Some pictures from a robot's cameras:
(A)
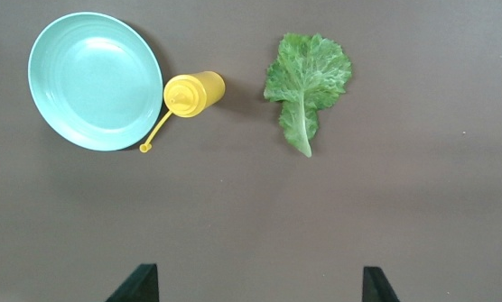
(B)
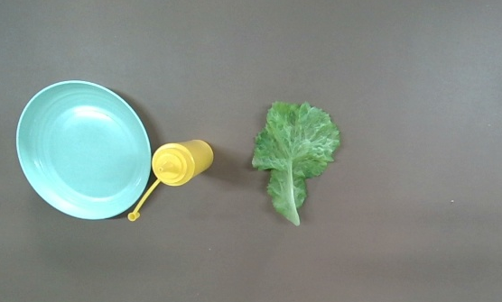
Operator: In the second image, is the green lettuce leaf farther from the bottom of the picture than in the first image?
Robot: No.
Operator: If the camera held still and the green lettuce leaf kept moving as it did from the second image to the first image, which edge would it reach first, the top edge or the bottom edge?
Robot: The top edge.
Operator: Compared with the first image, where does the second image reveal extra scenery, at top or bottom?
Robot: Top.
